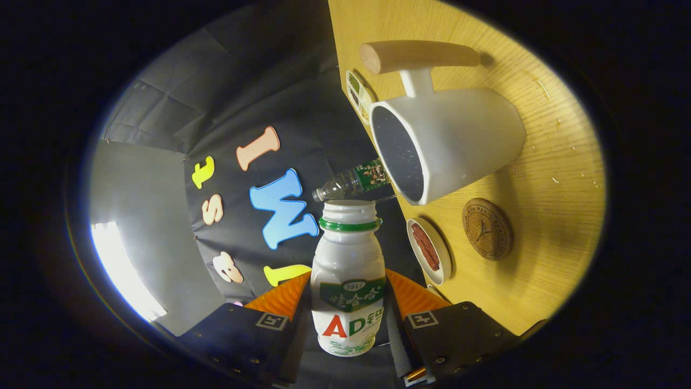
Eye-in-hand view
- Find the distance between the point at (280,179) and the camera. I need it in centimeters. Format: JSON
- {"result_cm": 79.7}
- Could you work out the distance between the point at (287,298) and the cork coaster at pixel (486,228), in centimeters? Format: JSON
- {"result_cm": 20.9}
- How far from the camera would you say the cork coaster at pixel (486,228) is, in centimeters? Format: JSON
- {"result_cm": 15.8}
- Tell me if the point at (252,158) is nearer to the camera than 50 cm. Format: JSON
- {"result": false}
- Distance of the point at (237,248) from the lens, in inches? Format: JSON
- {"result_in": 32.5}
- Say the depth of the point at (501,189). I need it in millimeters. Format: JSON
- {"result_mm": 118}
